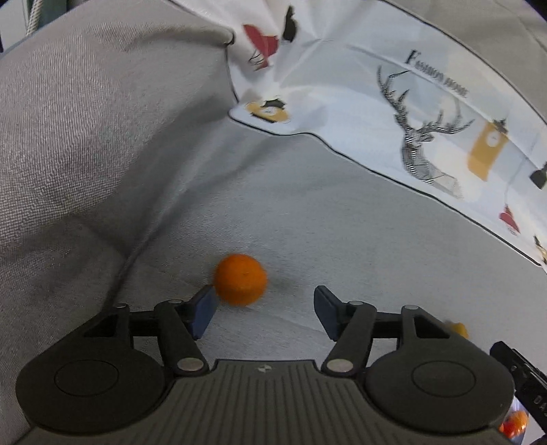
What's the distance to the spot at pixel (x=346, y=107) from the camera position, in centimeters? Estimated at 35.2 centimeters.
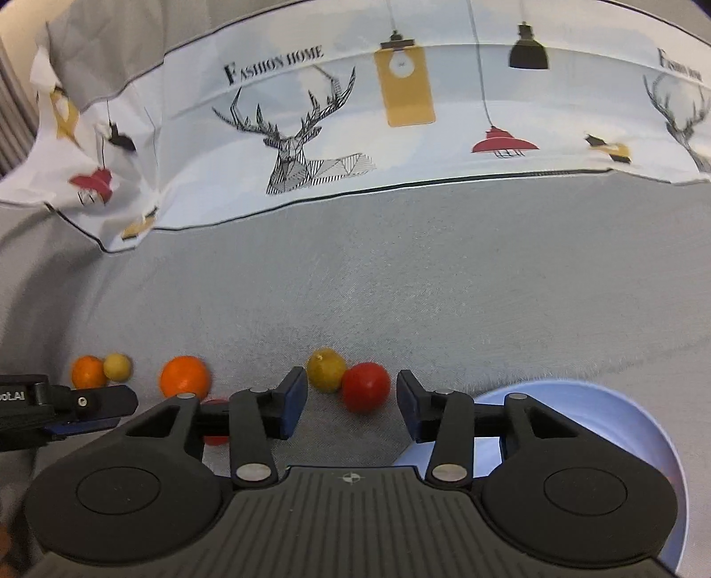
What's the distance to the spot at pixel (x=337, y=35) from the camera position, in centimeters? Estimated at 31.4 centimeters.
